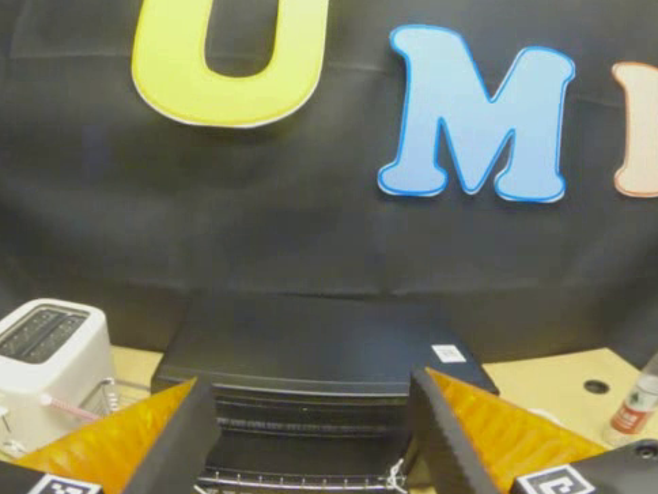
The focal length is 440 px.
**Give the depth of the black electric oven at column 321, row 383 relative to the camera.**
402 millimetres

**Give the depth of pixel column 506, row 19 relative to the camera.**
612 millimetres

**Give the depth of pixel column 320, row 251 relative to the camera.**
691 millimetres

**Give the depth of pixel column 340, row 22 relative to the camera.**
595 millimetres

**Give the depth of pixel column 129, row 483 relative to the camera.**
81 millimetres

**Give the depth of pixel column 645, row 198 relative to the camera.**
719 millimetres

